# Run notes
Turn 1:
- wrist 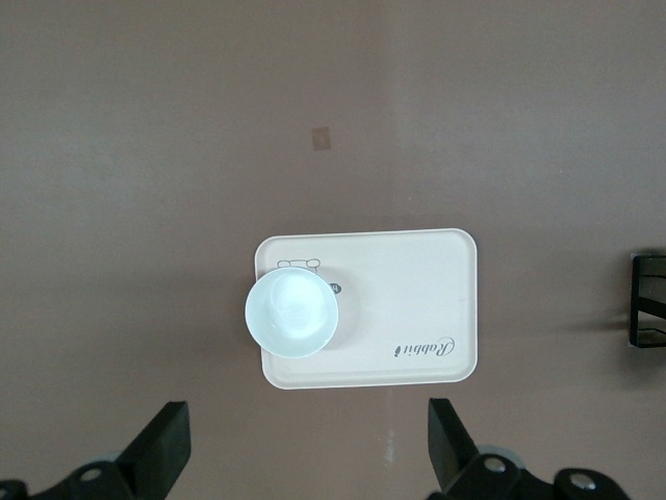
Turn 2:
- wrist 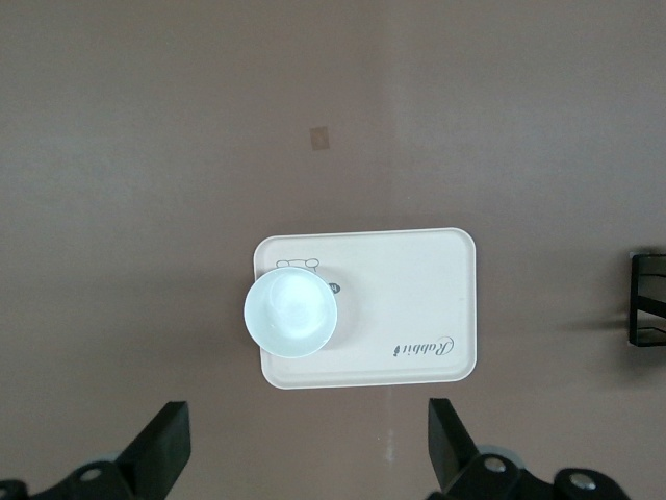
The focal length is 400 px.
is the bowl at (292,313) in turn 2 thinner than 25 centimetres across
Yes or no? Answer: yes
